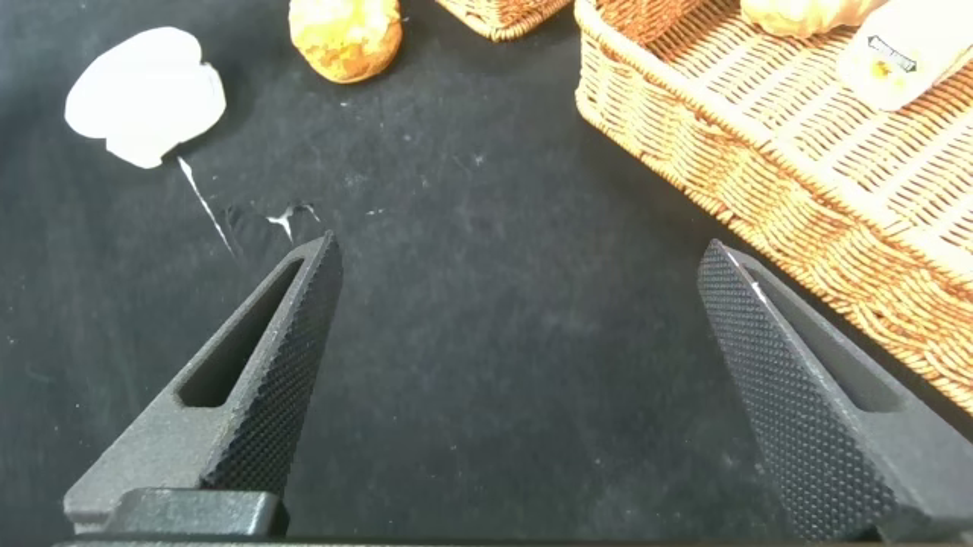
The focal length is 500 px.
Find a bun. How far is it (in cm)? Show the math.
Pixel: (348, 35)
Edge pixels: (292, 42), (400, 42)
Apparent size = 400 - 292 = 108 px
Real size ~ 7.4 cm
Depth = focal length * real size / apparent size = 500 * 7.4 / 108 = 34.3 cm
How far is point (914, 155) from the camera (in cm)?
26.3
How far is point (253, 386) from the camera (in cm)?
8.2
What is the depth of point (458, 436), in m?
0.240
